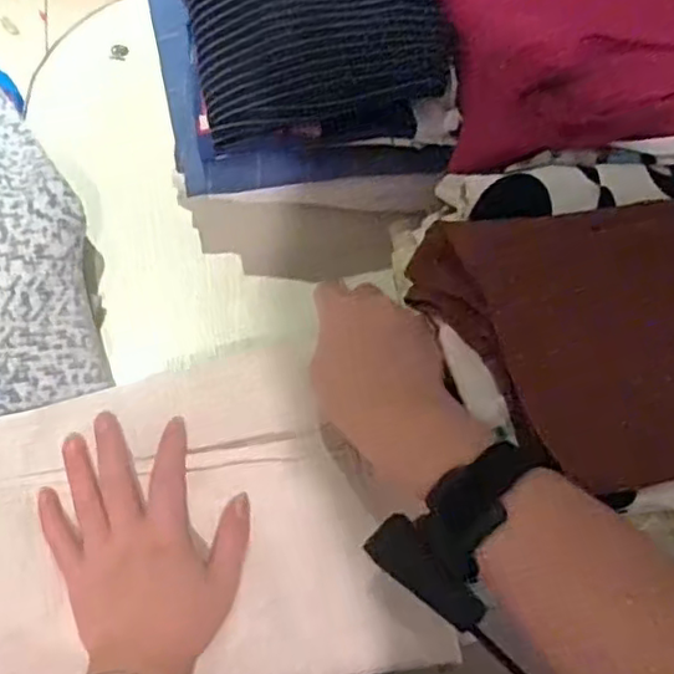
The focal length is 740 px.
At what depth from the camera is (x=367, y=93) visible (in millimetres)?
487

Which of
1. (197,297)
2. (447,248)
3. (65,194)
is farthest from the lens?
(197,297)

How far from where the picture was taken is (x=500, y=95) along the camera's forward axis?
47.9 centimetres

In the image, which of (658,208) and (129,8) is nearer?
(658,208)

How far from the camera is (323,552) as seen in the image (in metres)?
0.490

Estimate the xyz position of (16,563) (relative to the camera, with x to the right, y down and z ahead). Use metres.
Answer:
(-0.207, 0.147, 0.455)

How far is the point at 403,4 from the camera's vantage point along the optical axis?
0.476 metres

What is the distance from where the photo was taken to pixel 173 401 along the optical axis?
50.3 centimetres

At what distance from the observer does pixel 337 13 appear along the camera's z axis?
18.76 inches

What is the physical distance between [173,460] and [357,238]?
0.717 ft

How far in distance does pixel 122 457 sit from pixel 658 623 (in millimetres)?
312

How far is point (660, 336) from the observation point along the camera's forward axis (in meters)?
0.472

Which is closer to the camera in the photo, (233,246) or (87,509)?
(87,509)

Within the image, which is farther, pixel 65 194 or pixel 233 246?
pixel 233 246

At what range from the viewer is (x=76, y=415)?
479 mm

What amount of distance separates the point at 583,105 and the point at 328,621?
0.358 m

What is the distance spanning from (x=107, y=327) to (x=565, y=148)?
1.107ft

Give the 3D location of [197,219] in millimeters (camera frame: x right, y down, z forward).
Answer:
(-113, -93, 581)

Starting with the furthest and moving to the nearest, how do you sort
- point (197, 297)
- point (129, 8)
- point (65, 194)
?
1. point (129, 8)
2. point (197, 297)
3. point (65, 194)

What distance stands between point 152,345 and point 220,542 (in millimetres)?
160

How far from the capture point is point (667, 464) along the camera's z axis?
0.474 metres

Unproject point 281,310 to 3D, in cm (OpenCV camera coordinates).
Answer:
(-4.3, -2.0, 55.5)

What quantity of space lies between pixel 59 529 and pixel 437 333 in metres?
0.268
